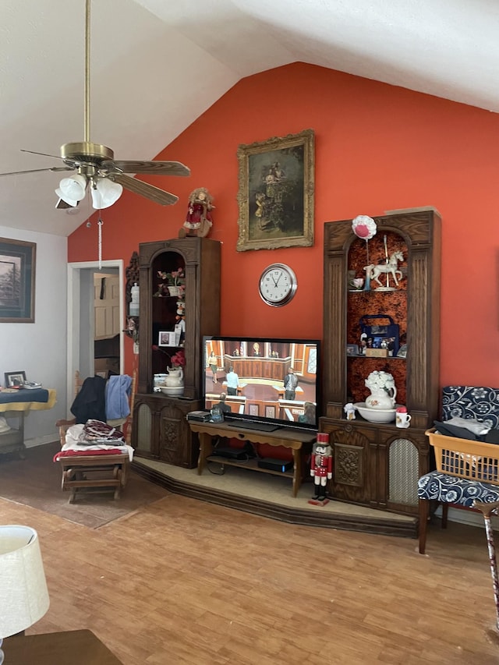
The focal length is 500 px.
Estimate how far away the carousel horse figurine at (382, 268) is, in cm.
399.0
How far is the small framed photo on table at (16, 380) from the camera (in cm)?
562.5
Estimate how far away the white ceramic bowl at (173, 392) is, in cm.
500.8
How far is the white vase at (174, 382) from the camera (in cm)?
503.9
